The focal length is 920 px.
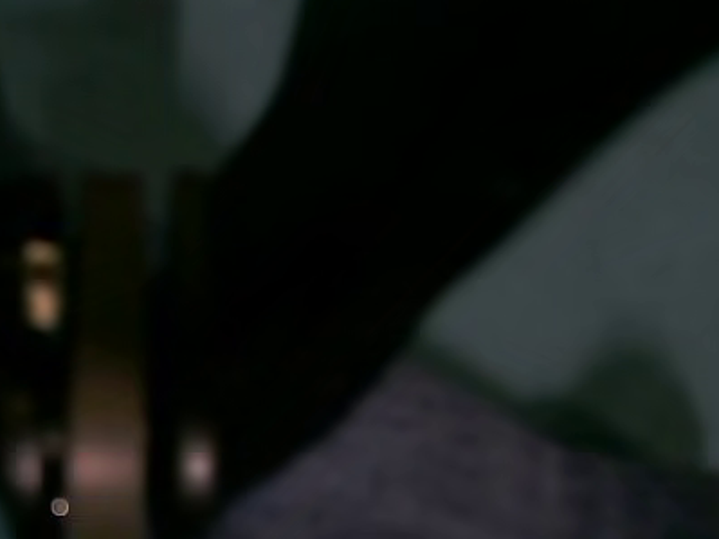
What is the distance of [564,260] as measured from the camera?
0.189 m

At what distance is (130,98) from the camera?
15.2 cm

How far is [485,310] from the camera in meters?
0.172

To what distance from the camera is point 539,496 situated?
0.156 m

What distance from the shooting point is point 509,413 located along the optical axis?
0.162 meters

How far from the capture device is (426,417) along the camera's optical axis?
152 millimetres

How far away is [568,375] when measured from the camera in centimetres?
17.5

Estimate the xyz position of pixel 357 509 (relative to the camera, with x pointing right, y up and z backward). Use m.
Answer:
(0.001, -0.036, -0.140)

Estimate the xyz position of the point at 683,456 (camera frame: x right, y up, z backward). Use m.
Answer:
(0.055, -0.034, -0.180)

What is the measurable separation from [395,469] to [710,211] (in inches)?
4.20

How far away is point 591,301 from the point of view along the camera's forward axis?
0.188 meters

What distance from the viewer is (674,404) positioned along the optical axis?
186mm

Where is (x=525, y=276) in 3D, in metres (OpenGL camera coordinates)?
(0.030, -0.002, -0.181)
